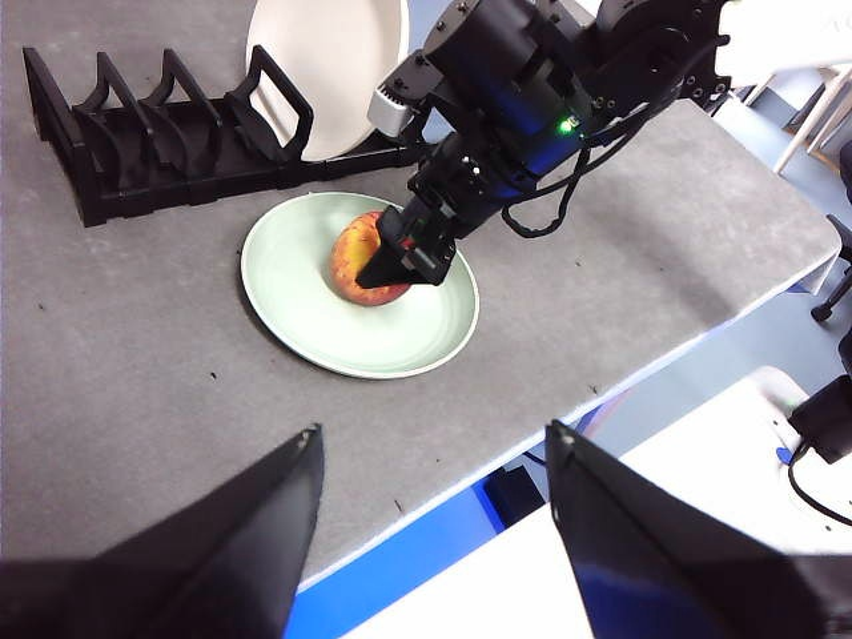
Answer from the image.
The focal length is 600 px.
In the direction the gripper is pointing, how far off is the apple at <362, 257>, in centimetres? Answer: 33.2 centimetres forward.
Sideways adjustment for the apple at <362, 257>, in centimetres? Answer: 5.6 centimetres to the left.
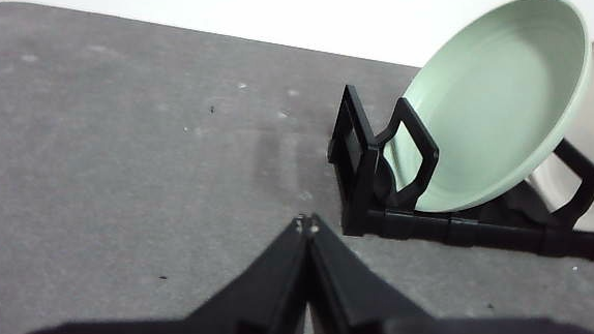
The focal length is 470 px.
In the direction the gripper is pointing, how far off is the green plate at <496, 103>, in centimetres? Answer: 25.8 centimetres forward.
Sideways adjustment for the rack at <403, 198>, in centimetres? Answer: 7.6 centimetres to the right.
